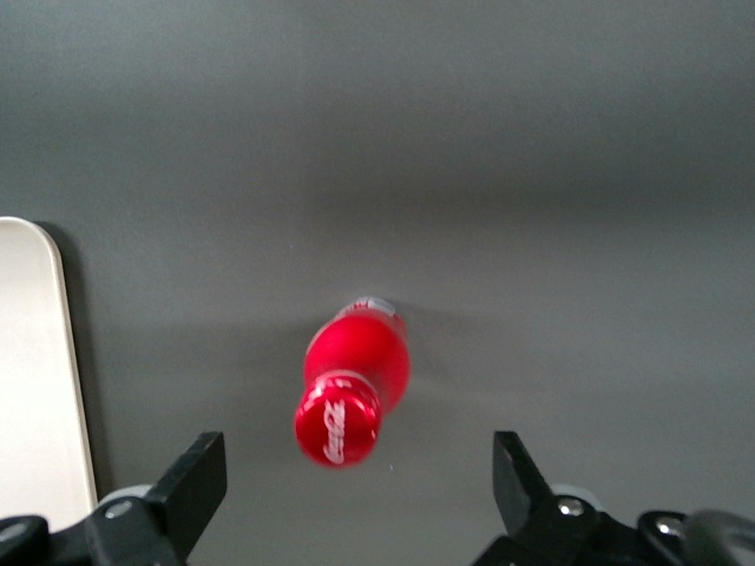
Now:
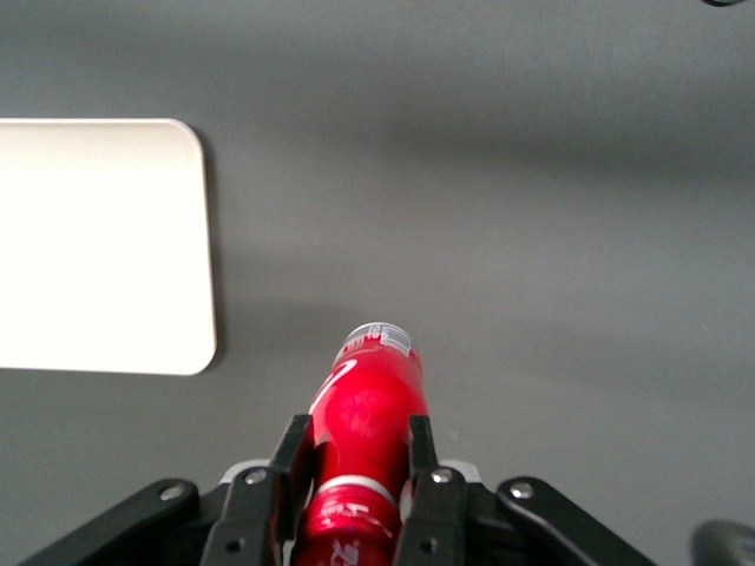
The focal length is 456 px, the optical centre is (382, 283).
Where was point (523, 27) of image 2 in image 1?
[470, 44]
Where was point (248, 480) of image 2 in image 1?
on the gripper
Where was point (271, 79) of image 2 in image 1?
[147, 147]
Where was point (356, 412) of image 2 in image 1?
moved
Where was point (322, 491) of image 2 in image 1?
moved
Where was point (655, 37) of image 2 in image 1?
[641, 37]
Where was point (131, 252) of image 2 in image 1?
out of view
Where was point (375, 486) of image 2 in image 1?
moved
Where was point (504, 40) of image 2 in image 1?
[448, 63]
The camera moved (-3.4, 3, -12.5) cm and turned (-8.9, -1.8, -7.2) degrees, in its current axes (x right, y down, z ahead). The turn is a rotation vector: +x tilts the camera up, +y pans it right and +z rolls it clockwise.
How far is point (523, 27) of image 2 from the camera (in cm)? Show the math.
Match in image 1: (470, 44)
Lens distortion: small
With the camera's turn undone = (470, 44) rotated by (8.9, 1.8, 7.2) degrees = (532, -41)
Shift in y = -41 - 27 = -68 px
Pixels from centre = -41 - 283 = -324 px
Depth = (focal length * move down - pixels from centre * move ahead) / shift = (456 * 3 - (-324) * (-12.5)) / (-68) = (1368 - 4050) / (-68) = -2682 / (-68) = 39.4 cm
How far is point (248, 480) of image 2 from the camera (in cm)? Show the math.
Match in image 1: it moves with the camera, so can't triangulate
Depth by eye ≈ 10.9 cm
